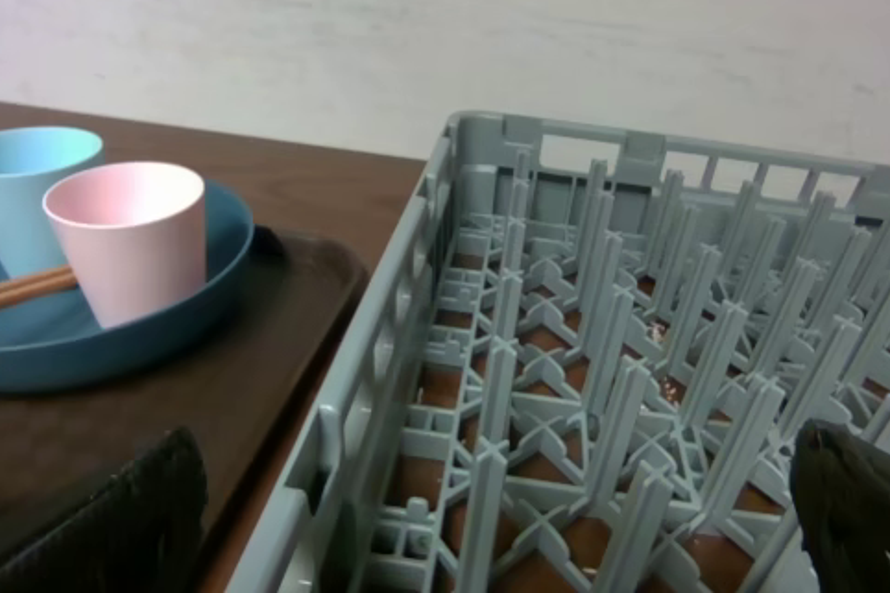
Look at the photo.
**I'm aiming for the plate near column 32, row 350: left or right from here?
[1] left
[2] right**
1

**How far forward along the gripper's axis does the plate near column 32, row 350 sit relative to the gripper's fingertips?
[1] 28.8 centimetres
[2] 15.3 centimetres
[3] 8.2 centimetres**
2

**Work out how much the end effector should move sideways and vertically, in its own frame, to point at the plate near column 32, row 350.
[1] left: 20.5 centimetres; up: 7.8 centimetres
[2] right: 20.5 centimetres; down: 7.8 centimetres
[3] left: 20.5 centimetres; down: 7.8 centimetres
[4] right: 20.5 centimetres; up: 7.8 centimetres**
3

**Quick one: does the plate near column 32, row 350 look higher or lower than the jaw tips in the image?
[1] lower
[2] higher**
2

